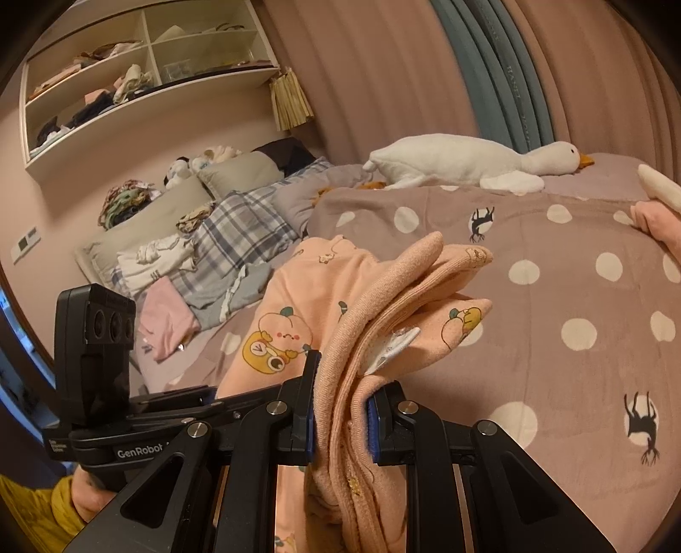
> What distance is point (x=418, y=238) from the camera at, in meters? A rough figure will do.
Roughly 0.61 m.
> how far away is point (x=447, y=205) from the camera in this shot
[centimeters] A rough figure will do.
I'd say 60 cm.
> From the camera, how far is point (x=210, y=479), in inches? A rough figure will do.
The camera is 2 in from point (x=210, y=479).
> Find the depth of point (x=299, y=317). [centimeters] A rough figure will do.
Roughly 18 cm from the viewpoint.
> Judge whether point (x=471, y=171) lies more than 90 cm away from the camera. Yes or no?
No
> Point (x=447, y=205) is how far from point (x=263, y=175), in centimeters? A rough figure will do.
Somewhere around 98 cm.
